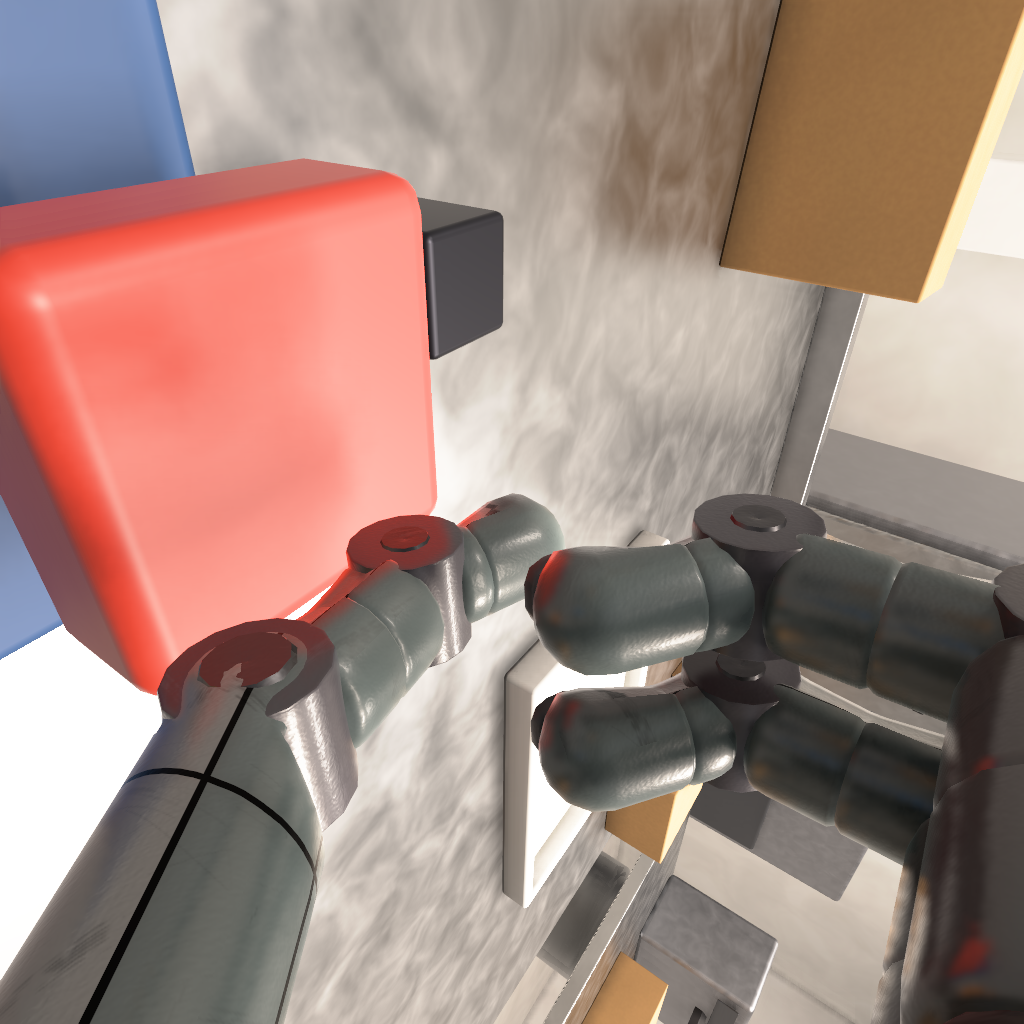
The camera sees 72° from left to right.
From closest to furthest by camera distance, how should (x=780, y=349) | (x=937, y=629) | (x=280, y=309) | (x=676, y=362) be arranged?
1. (x=937, y=629)
2. (x=280, y=309)
3. (x=676, y=362)
4. (x=780, y=349)

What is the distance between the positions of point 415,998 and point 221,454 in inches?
29.19

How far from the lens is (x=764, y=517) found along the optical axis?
0.089m

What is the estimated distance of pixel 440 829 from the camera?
598 mm

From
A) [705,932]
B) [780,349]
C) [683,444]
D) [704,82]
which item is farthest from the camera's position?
[705,932]

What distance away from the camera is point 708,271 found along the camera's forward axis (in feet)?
2.186

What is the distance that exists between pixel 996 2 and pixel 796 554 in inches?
25.72

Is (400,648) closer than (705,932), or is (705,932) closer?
(400,648)

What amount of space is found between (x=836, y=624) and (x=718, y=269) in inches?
26.70

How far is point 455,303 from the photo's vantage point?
0.225 metres

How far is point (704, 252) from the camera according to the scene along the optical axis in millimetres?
641

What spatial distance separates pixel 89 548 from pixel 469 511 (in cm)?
34.3

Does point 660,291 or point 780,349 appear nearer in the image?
point 660,291

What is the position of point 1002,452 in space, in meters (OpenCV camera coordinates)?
(2.011, -0.244, 2.892)

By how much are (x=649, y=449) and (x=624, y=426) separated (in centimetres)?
8.4

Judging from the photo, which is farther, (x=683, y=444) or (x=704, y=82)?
(x=683, y=444)

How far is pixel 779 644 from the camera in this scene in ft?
0.274

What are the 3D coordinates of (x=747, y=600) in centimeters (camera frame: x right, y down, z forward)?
(2.8, 1.0, 8.3)

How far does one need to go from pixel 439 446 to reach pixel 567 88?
0.210 metres

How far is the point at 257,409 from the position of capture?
0.436ft

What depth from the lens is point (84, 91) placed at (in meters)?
0.178

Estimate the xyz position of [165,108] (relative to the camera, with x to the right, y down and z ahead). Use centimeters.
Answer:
(-9.6, -11.2, 19.5)

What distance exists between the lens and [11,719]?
0.251 m
